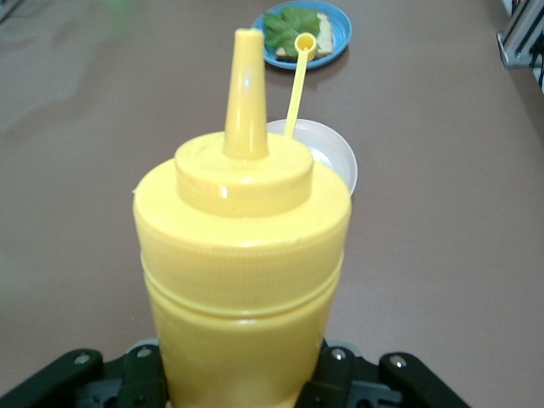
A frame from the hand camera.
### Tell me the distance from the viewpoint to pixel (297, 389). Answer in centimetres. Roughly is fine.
10 centimetres

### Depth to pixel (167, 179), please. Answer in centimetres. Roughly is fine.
8 centimetres

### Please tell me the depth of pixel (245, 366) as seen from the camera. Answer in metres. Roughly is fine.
0.08 metres

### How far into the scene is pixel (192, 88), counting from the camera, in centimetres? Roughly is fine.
63 centimetres

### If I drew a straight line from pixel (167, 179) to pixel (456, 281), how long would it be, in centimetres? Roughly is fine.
43 centimetres

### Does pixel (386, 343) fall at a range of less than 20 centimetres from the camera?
No

